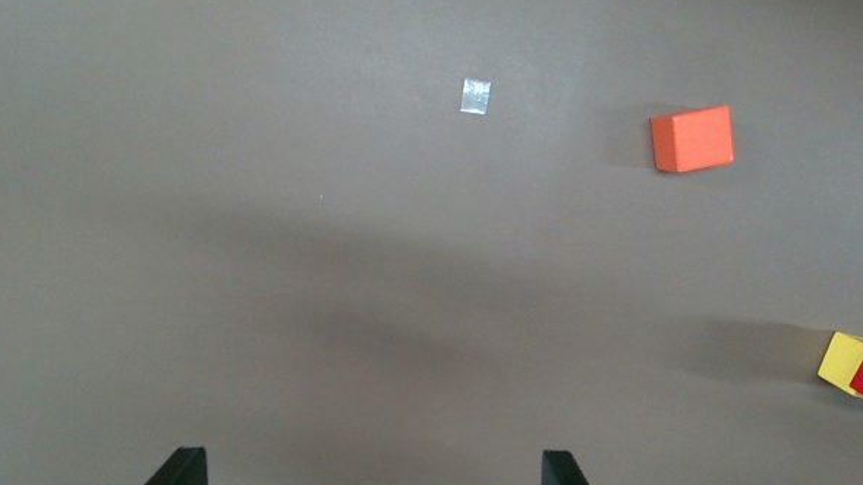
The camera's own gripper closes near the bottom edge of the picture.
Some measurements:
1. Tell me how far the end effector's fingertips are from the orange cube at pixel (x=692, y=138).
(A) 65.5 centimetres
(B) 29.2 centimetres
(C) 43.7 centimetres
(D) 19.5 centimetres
C
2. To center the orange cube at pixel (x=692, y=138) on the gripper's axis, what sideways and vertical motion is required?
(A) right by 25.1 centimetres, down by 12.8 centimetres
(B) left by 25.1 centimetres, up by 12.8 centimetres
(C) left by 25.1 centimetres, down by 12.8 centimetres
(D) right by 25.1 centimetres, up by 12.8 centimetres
D
